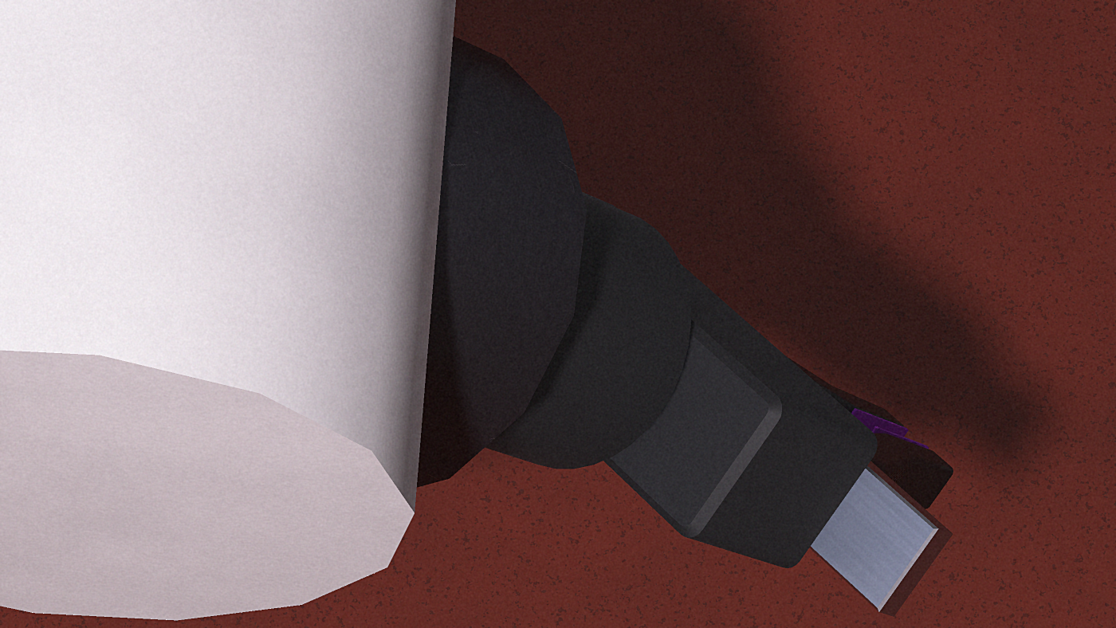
Subtracting the depth of the spot at pixel (282, 292) from that of the spot at pixel (831, 373) gives 44.6 centimetres.
The distance separating the spot at pixel (813, 285) and the spot at pixel (282, 292) is roughly 46.9 centimetres.
The spot at pixel (383, 257) lies at roughly 51.0 centimetres from the camera.
Of the spot at pixel (549, 349) and the spot at pixel (277, 618), the camera is closer to the spot at pixel (549, 349).
The distance from the camera to the spot at pixel (1054, 66) is 97.6 centimetres.
The estimated depth of the spot at pixel (813, 285) from the camera is 94.7 centimetres.
From the spot at pixel (277, 618) to the spot at pixel (549, 349) it is 35.0 centimetres.
